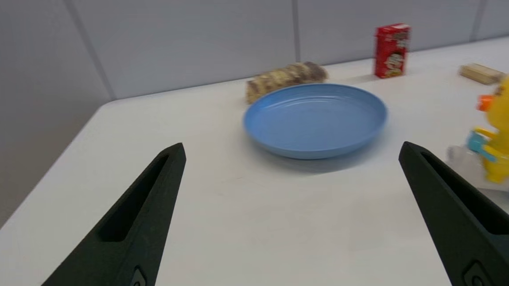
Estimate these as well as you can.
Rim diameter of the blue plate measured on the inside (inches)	7.5in
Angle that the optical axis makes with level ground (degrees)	32°
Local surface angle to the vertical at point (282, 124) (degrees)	89°
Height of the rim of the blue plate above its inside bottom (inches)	0.8in
